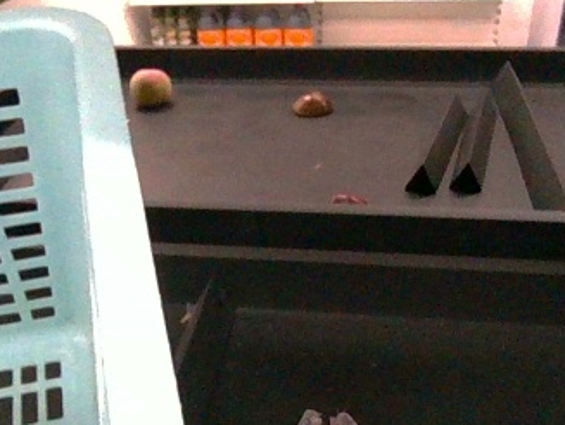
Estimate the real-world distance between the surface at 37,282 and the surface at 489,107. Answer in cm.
about 111cm
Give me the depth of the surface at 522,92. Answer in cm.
about 134cm
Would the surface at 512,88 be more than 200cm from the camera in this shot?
no
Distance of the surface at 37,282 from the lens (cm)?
about 38cm
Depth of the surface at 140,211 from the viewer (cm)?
about 22cm
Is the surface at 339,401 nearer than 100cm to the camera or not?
yes
